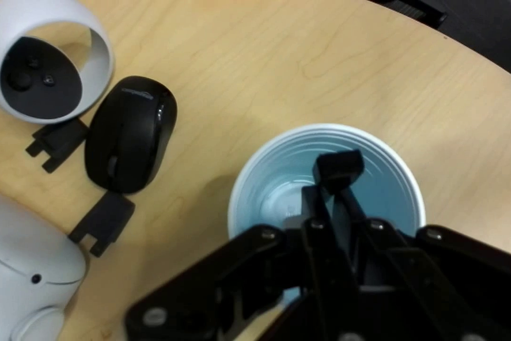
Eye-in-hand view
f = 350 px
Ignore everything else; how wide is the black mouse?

6.1 centimetres.

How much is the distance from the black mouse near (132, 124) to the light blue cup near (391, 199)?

19.5 centimetres.

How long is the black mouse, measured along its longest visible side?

9.4 centimetres.

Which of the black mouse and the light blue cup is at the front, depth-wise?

The light blue cup.

